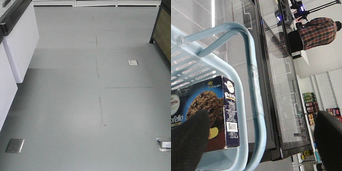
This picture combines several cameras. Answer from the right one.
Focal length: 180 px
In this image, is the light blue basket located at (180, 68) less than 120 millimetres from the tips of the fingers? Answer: No.
